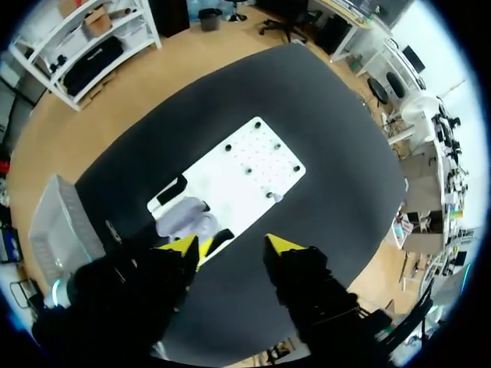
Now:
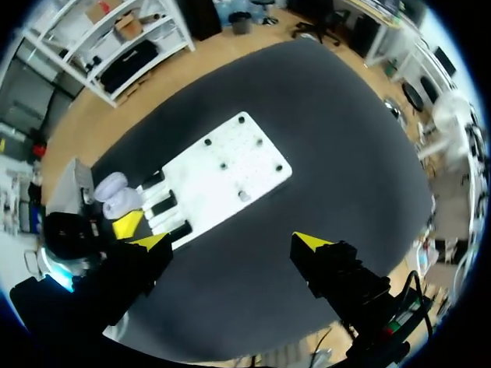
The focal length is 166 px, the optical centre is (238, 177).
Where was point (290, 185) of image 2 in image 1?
[304, 183]
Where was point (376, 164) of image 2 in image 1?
[362, 159]
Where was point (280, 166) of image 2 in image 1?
[297, 167]
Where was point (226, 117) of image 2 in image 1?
[240, 123]
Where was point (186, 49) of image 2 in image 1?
[152, 46]
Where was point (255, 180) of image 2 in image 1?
[277, 182]
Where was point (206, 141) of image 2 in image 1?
[227, 146]
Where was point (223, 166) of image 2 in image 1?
[248, 170]
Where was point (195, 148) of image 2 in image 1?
[215, 154]
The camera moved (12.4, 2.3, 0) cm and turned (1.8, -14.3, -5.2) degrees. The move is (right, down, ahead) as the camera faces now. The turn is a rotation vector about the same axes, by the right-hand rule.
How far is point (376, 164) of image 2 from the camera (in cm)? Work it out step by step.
In image 1: (362, 159)
Lens distortion: too large to triangulate
Estimated depth ≈ 26.6 cm
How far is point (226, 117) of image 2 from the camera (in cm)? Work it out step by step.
In image 1: (240, 123)
Lens distortion: small
Without the rotation = (240, 123) rotated by (-1.8, 14.3, 5.2) degrees = (287, 129)
Parallax in x = 287 - 226 = 61 px
Pixels from centre = 287 - 238 = 49 px
Depth = (focal length × move right - pixels from centre × move ahead) / parallax = (166 × 12.4 - 49 × 0) / 61 = (2058.4 - 0) / 61 = 2058.4 / 61 = 33.7 cm
